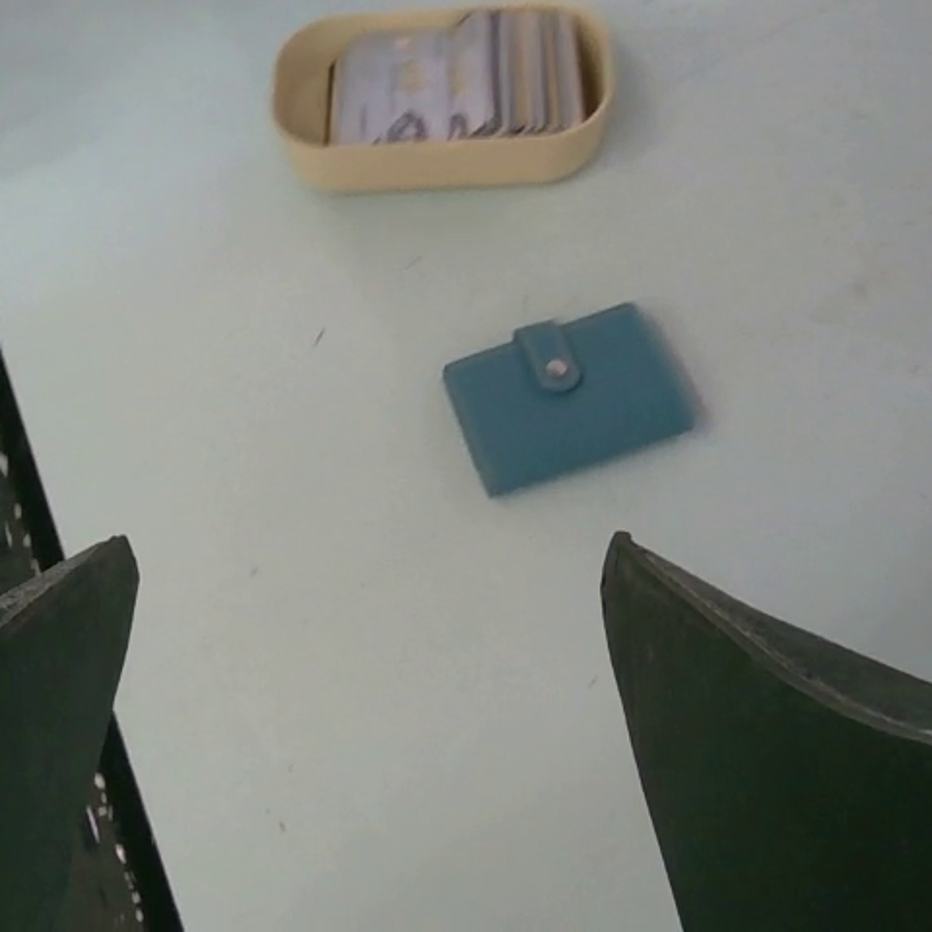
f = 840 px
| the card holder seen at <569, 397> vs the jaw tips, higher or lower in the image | Higher. |
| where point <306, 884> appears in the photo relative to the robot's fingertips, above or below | Below. |
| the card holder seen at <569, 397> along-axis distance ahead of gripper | 203 millimetres. |
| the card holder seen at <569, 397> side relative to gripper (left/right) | Right. |
